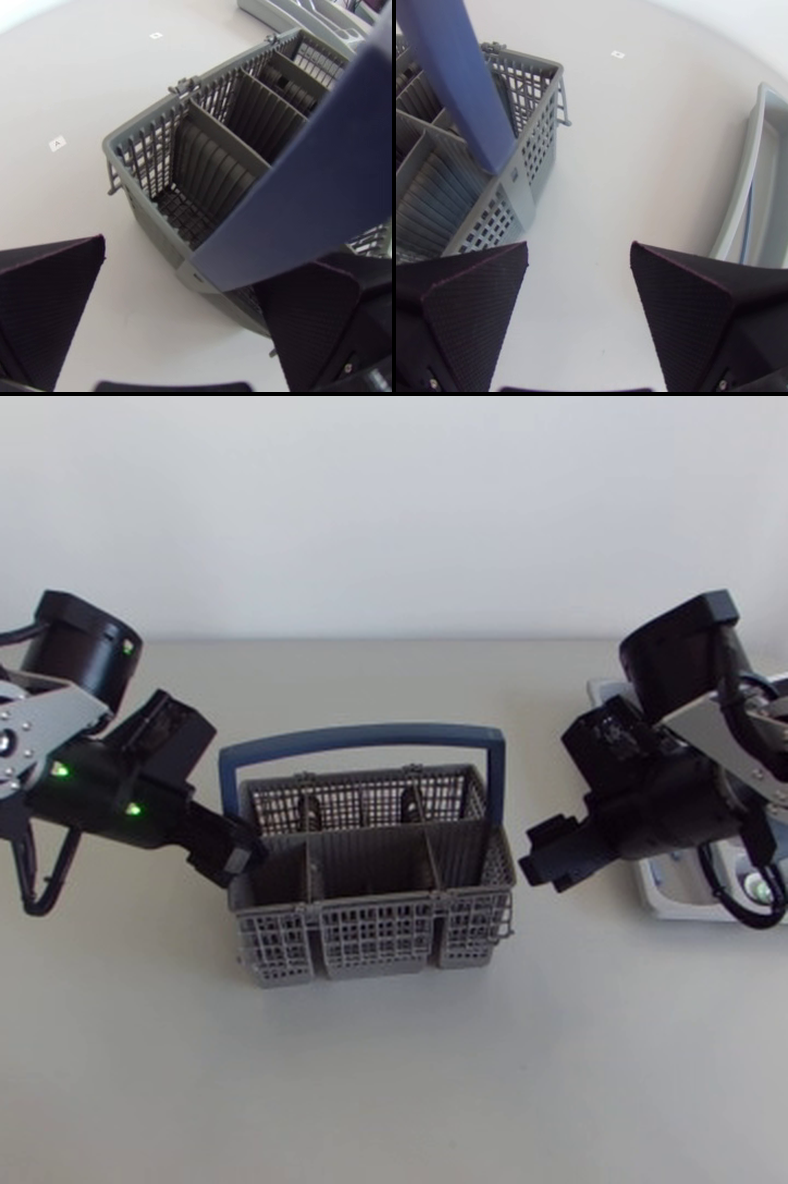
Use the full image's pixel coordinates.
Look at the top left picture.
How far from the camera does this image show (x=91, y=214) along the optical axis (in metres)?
0.21

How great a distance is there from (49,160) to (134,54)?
0.19 meters

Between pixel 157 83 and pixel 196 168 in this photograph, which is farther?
pixel 157 83

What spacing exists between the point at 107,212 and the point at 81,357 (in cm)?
13.7

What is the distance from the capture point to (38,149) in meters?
0.23

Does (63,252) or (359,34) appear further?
(359,34)

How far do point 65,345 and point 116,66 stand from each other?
32.3 cm

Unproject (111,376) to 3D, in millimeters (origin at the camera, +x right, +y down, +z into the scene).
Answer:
(-66, 155, 160)

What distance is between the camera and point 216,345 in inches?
7.22

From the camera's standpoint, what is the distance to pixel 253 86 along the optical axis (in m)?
0.17

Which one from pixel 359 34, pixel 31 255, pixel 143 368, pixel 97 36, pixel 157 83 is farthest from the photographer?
pixel 359 34

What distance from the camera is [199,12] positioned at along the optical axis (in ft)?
1.22

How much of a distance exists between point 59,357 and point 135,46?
1.229ft

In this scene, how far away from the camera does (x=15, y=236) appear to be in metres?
0.19

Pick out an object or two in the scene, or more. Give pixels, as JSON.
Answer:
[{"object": "handle", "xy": [346, 143]}]

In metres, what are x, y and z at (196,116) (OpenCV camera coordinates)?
(0.001, -0.049, 0.149)

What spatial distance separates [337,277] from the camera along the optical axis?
2.11 inches

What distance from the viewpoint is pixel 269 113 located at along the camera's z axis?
177 millimetres
